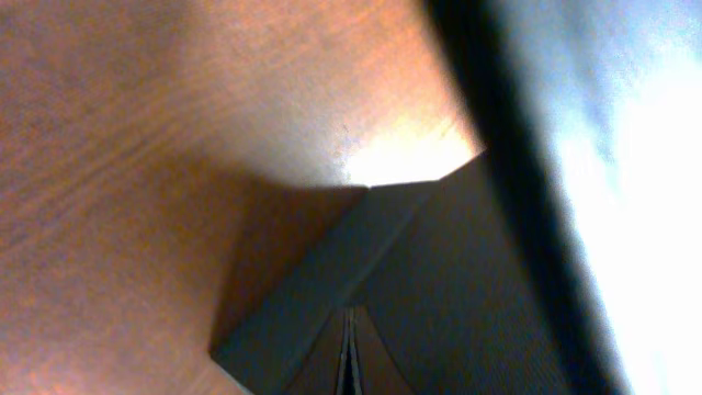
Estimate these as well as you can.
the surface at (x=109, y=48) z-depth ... 210mm
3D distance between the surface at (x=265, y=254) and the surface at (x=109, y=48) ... 167mm
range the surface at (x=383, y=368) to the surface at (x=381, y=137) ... 318mm
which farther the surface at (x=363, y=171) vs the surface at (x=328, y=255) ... The surface at (x=363, y=171)
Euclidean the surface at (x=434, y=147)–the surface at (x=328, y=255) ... 215mm
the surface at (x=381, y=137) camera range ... 365mm
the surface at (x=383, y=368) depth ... 61mm
